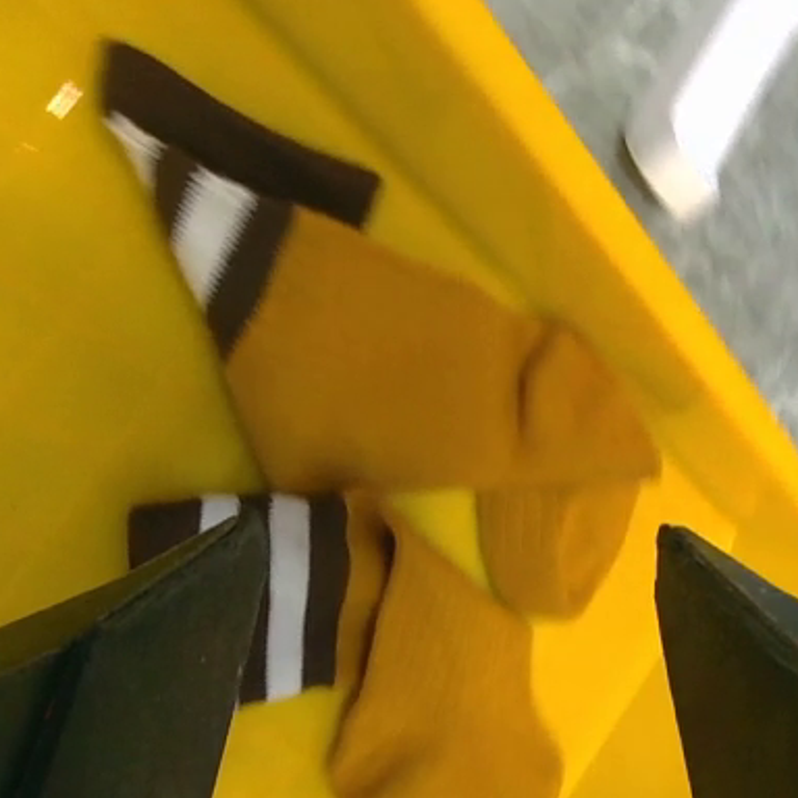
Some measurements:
[request] Along the approach axis only, how far from the fingertips to the striped cuff at (291, 659)?
[reply] 0.022 metres
[request] Is the striped cuff at (291, 659) leftward or rightward of the gripper?
[reply] left
